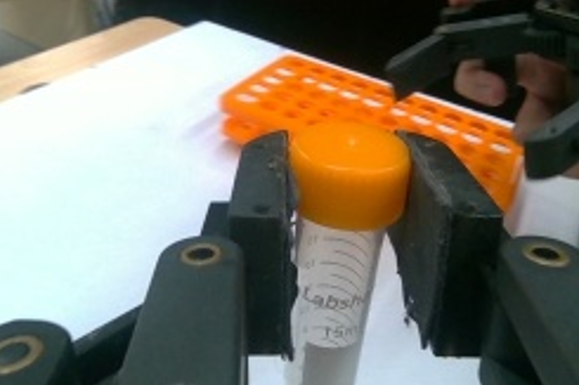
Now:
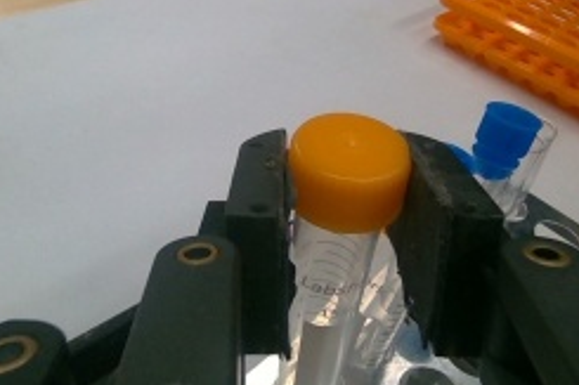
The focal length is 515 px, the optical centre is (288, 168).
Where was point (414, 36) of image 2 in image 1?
[205, 144]
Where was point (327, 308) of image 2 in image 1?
moved
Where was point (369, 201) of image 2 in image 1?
moved
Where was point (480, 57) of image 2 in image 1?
hidden
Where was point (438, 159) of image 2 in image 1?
on the gripper
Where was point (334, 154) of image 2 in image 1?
moved
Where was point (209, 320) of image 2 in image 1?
on the gripper
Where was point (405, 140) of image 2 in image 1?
on the gripper
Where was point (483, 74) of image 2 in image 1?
hidden
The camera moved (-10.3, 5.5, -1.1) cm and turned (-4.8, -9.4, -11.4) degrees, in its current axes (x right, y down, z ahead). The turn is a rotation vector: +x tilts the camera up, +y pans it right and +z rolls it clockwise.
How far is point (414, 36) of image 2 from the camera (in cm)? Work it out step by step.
Match in image 1: (205, 144)
Lens distortion: small
With the camera's turn undone = (205, 144) rotated by (4.8, 9.4, 11.4) degrees = (300, 94)
Shift in x = 300 - 414 = -114 px
Pixels from centre = 300 - 288 = 12 px
Depth = (focal length × move right - pixels from centre × move ahead) / shift = (515 × (-10.3) - 12 × (-1.1)) / (-114) = (-5304.5 - (-13.2)) / (-114) = -5291.3 / (-114) = 46.4 cm
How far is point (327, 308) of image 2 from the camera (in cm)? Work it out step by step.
Match in image 1: it moved, so can't triangulate
Depth by eye ≈ 10.2 cm
